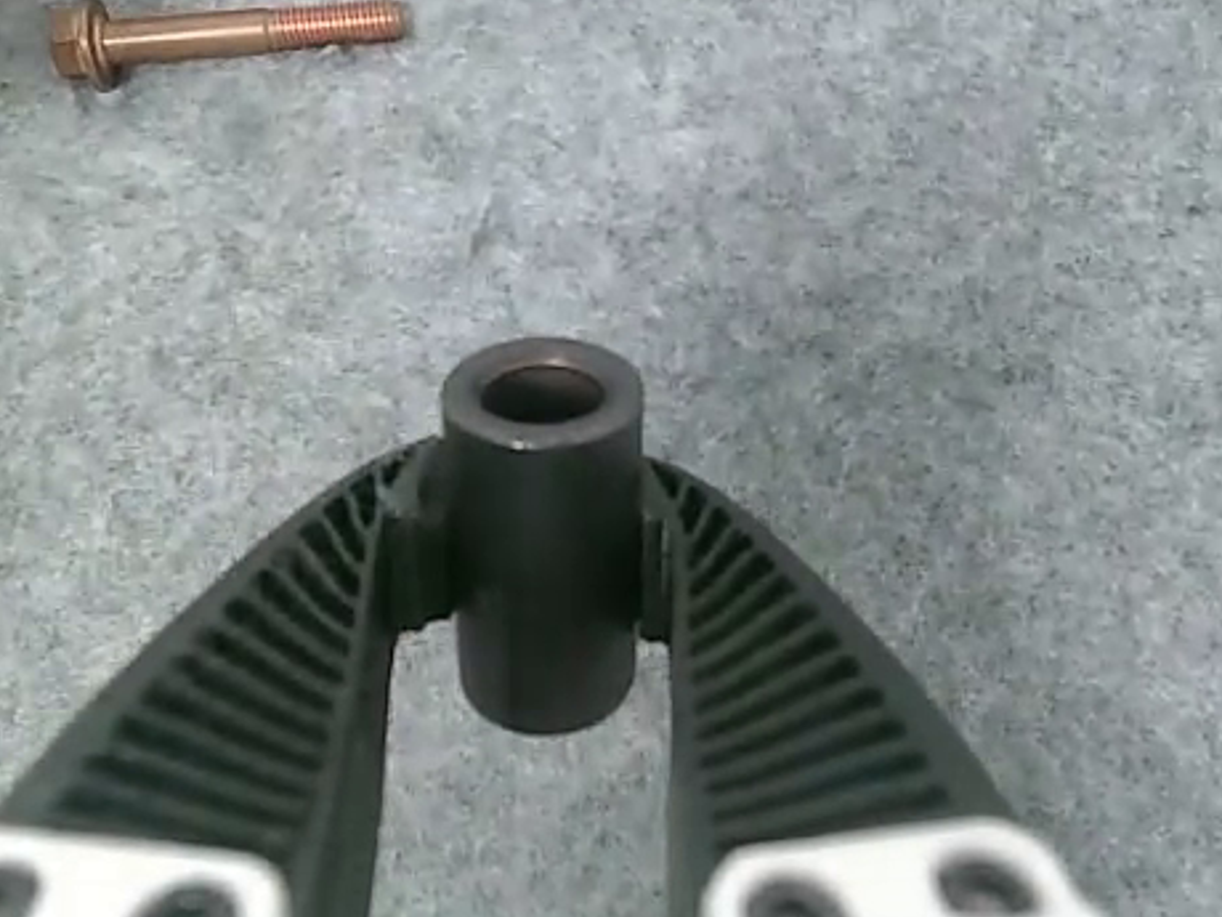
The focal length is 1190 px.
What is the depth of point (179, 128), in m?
0.27
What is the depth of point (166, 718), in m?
0.09
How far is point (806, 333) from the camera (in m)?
0.24
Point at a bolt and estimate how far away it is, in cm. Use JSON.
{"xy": [94, 46], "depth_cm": 26.1}
